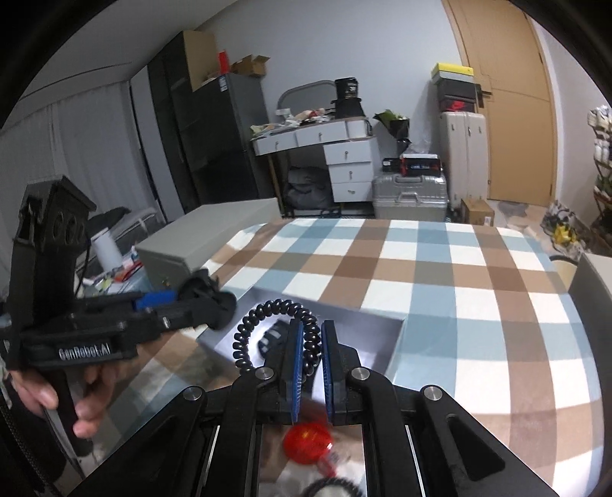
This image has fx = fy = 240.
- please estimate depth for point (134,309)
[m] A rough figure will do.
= 0.15
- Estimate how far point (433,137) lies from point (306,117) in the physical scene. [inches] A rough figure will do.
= 42
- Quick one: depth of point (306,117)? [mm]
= 1585
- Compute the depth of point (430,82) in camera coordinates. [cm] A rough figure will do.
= 129
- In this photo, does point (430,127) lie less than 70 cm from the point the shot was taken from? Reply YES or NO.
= NO
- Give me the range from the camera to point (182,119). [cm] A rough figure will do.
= 184
